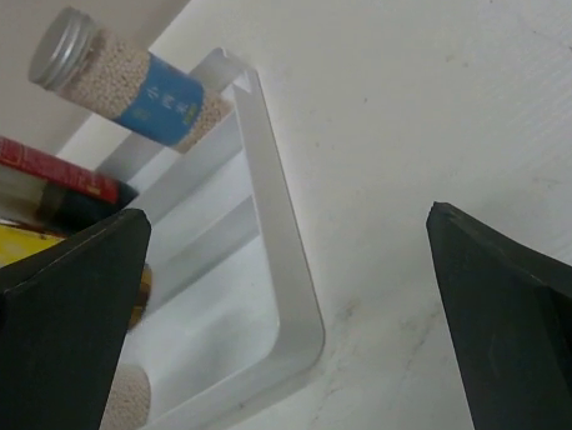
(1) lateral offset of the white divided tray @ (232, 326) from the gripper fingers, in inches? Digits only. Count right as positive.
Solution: -1.6
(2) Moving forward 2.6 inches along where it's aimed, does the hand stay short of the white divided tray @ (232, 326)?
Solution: No
